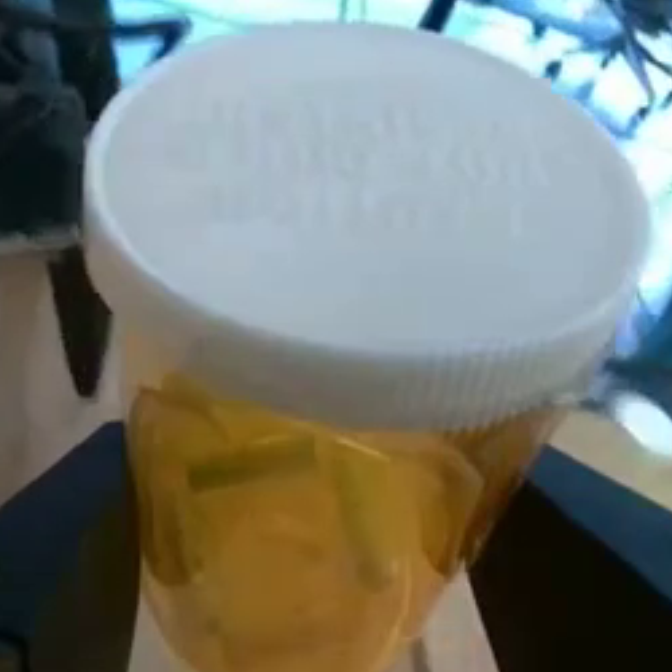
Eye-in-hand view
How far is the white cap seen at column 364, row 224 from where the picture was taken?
About 2.6 in.
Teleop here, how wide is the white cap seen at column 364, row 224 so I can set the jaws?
About 1.7 in.
